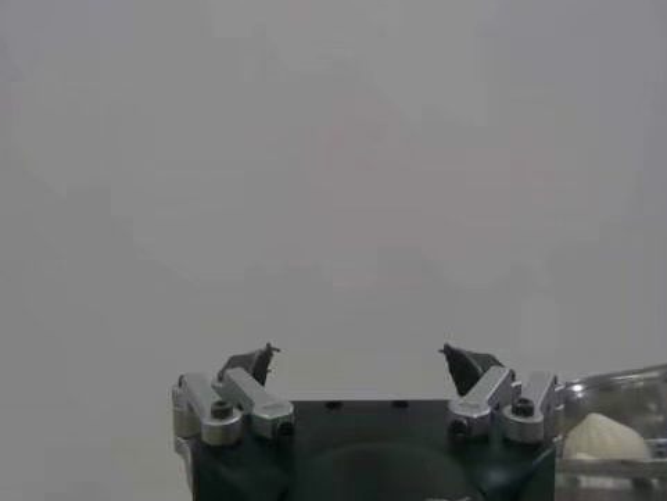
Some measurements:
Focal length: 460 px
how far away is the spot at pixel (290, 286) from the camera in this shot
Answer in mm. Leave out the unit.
588
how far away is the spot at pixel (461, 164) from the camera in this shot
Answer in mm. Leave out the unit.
617
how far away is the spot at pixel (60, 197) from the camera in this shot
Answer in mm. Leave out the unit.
548
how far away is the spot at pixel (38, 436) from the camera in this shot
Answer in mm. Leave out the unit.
549
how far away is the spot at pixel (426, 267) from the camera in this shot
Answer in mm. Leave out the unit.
610
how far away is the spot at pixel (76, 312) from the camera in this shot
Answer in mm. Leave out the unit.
553
